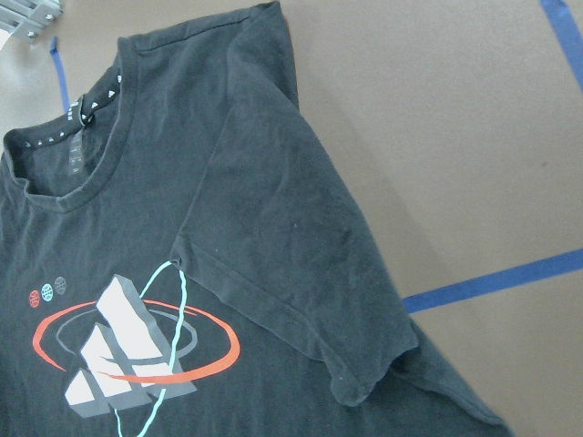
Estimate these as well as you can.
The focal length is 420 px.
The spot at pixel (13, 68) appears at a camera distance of 0.479 metres.
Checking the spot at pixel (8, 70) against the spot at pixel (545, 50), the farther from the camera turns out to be the spot at pixel (8, 70).
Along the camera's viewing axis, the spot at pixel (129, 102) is 0.371 metres out.
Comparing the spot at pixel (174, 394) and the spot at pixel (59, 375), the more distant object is the spot at pixel (59, 375).
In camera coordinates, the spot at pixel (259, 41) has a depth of 0.305 metres.
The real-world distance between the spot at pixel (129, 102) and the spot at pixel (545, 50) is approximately 0.315 metres.
